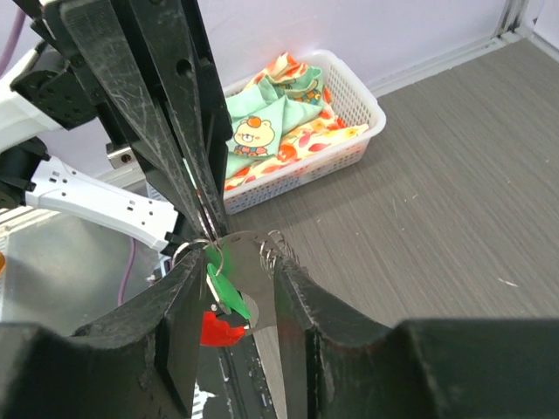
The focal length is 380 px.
<question>Which is farther away in this picture, the point at (443, 90) or the point at (235, 240)?</question>
<answer>the point at (443, 90)</answer>
<question>From where the camera stands, is the point at (425, 126) or the point at (223, 385) closer?</question>
<answer>the point at (223, 385)</answer>
<question>From this vantage point, how far off is the point at (272, 151) in inches?</question>
<answer>26.3 in</answer>
<question>How far is the point at (289, 194) from me, looking through this camera in inches?</question>
<answer>27.8 in</answer>
<question>Give me the range from the camera to the point at (297, 37). (in inches)</question>
<answer>28.5 in</answer>
<question>how far apart the point at (443, 90) and the point at (297, 37)
(in inches)</question>
<answer>12.0 in</answer>
